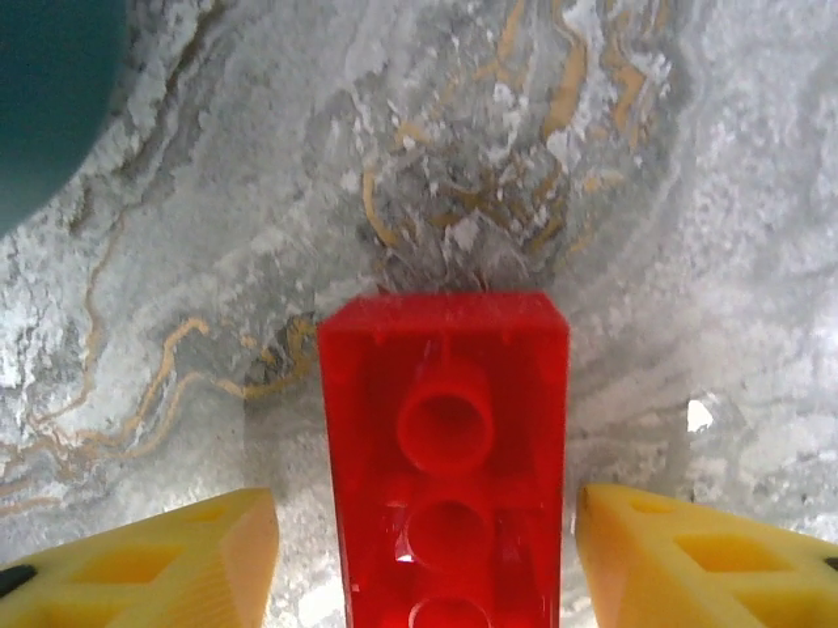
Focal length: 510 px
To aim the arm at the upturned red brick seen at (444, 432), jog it 2 mm right and 28 mm up.
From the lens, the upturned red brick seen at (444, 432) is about 69 mm away.
